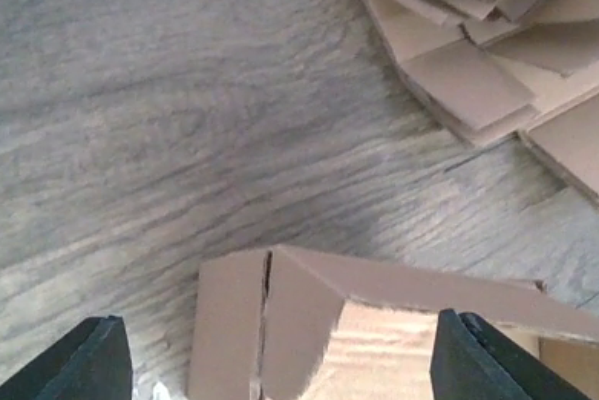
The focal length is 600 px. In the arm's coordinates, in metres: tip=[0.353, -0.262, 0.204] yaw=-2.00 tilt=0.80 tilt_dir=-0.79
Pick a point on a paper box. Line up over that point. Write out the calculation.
Paper box: at (311, 351)
Where the gripper would land: (137, 332)
Offset right in the image ≈ 0.028 m
Offset up in the image ≈ -0.003 m
Image right, in the arm's axes = (cos(yaw), sin(yaw)) = (cos(-2.00), sin(-2.00)) = (-0.416, -0.909)
Image up, in the arm's axes = (-sin(yaw), cos(yaw)) = (0.909, -0.416)
Move = offset right × image right + offset up × image up = 0.028 × (-0.416, -0.909) + (-0.003) × (0.909, -0.416) = (-0.014, -0.024) m
Goal = tip + move = (0.353, -0.262) + (-0.014, -0.024) = (0.339, -0.286) m
Distance to move = √((-0.014)² + (-0.024)²) = 0.028 m
Lined up before the move (within 0.02 m)? 0.028 ≥ 0.02, so no
